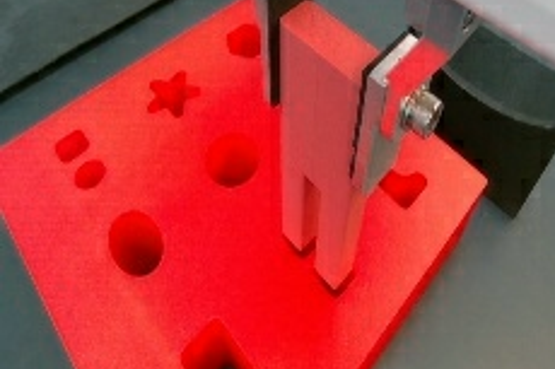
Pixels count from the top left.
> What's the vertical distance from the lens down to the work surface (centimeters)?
It's 22.9 cm up.
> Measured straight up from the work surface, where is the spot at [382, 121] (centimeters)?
Its height is 15.3 cm.
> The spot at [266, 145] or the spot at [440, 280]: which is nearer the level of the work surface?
The spot at [440, 280] is lower.
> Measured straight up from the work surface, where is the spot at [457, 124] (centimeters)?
Its height is 3.2 cm.
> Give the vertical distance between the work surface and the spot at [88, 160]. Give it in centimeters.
It's 4.9 cm up.
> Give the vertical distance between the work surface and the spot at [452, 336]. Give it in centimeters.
It's 0.0 cm up.
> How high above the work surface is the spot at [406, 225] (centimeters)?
It's 4.9 cm up.
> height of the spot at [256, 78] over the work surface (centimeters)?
Its height is 5.0 cm.
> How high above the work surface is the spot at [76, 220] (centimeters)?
It's 4.9 cm up.
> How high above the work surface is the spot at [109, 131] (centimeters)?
It's 4.9 cm up.
